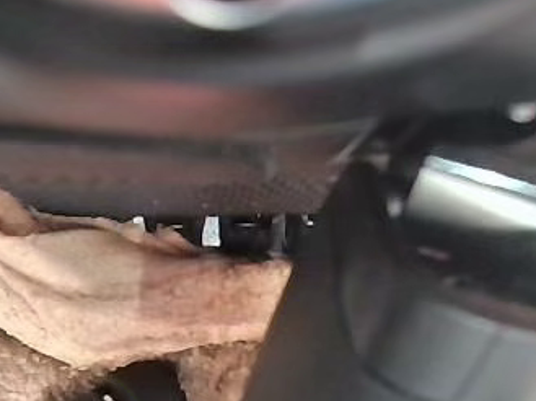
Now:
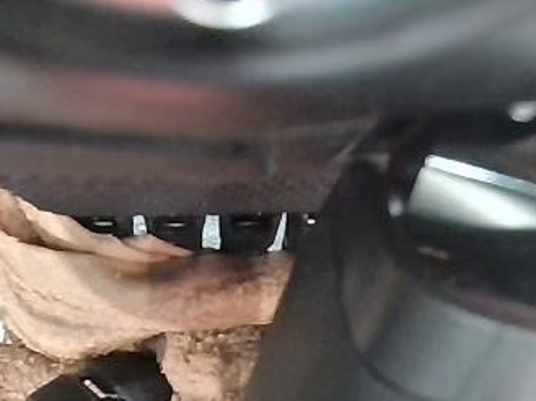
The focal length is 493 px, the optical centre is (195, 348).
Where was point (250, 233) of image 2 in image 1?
on the gripper
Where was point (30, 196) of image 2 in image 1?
on the gripper
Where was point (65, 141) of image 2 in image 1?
on the gripper
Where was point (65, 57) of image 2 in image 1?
on the gripper
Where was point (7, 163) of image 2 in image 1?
on the gripper
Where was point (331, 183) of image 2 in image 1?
on the gripper
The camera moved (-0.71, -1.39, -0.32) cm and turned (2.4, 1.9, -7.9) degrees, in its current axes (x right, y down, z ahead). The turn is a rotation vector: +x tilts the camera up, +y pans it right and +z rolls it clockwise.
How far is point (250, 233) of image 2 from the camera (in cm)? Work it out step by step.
In image 1: it moves with the camera, so can't triangulate
Depth ≈ 10.8 cm
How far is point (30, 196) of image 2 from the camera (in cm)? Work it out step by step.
In image 1: it moves with the camera, so can't triangulate
Depth ≈ 8.1 cm
